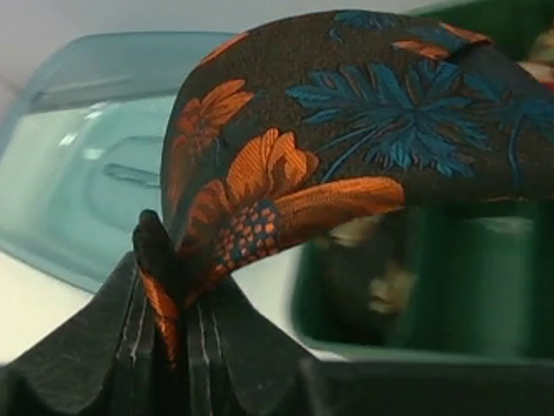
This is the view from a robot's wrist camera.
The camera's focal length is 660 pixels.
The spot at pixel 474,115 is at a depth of 13 cm.
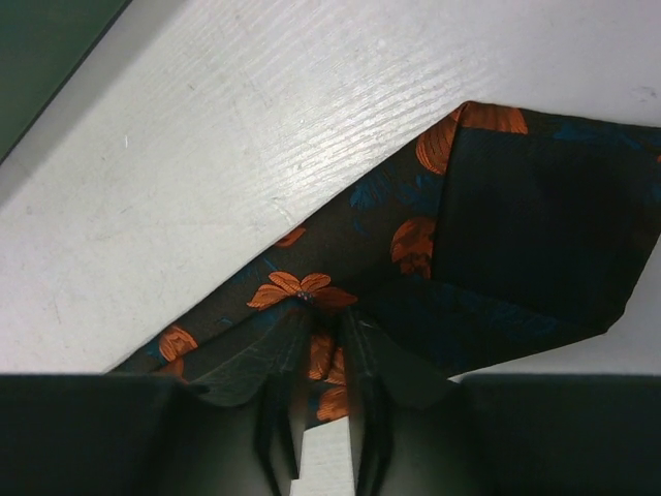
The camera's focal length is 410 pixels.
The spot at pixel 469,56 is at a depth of 11 cm.
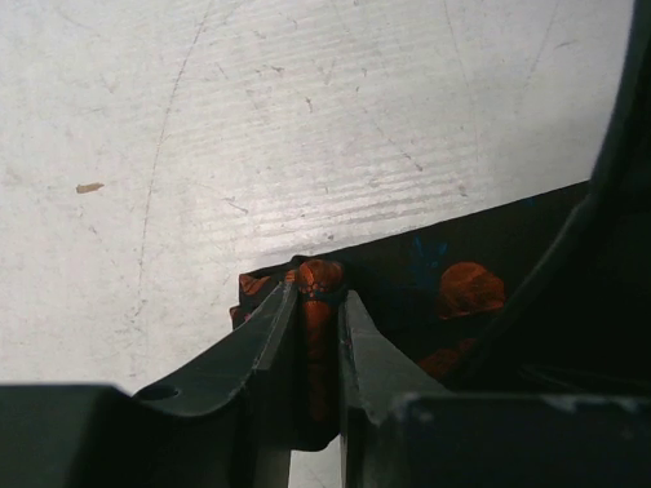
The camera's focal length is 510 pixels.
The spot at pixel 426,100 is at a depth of 18 cm.
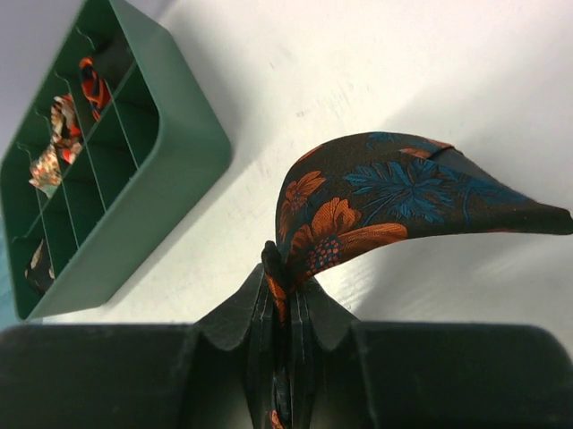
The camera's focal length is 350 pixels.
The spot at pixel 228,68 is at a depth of 34 cm.
